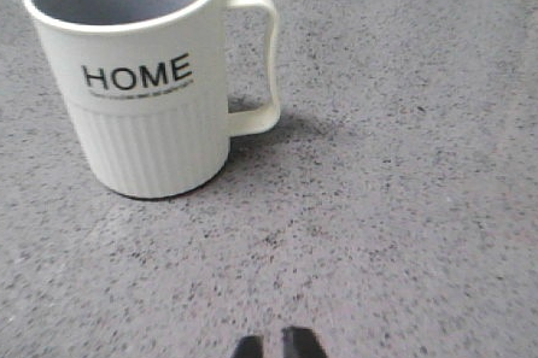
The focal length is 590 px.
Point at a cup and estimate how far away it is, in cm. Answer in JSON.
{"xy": [127, 13], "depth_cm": 27.2}
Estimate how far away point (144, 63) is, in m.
0.22
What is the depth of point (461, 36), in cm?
39.0
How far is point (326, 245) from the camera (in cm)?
26.5
